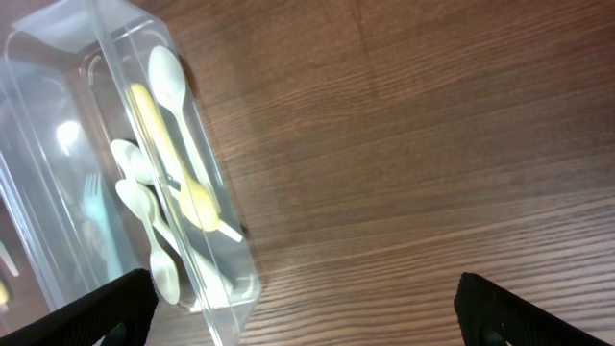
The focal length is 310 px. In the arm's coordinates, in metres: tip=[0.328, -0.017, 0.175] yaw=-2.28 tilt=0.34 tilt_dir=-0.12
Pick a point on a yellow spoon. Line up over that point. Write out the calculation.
Yellow spoon: pixel (197, 206)
Going straight down, the gripper lands at: (346, 181)
Error right in the image ≈ -0.139 m
Error up in the image ≈ -0.027 m
Image right, in the arm's axes = (cos(yaw), sin(yaw)) = (cos(-2.28), sin(-2.28)) = (-0.651, -0.759)
Image up, in the arm's axes = (-sin(yaw), cos(yaw)) = (0.759, -0.651)
Move = error right × image right + error up × image up = -0.139 × (-0.651, -0.759) + (-0.027) × (0.759, -0.651) = (0.070, 0.123) m
New position = tip + move = (0.328, -0.017) + (0.070, 0.123) = (0.398, 0.106) m
Length of the move = √(0.070² + 0.123²) = 0.142 m
Already lined up (within 0.02 m)? 0.142 ≥ 0.02, so no
